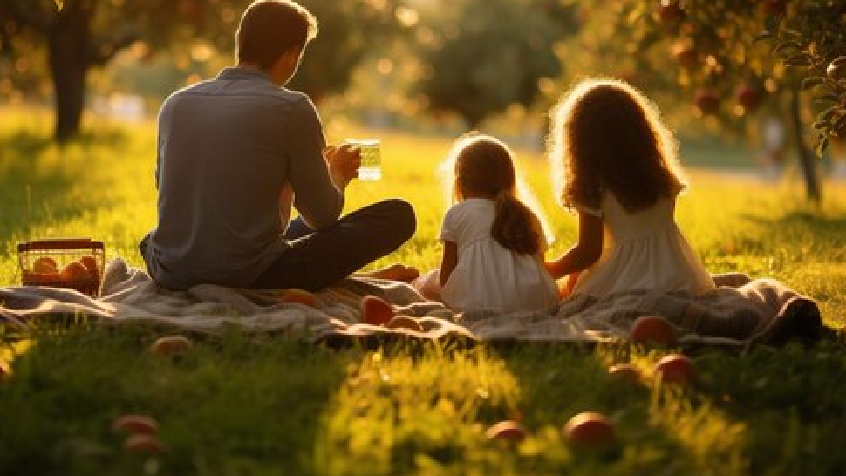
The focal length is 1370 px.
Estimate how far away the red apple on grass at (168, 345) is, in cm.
526.2
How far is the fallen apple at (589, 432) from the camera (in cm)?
416.0
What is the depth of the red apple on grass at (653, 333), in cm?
572.7
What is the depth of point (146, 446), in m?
4.00
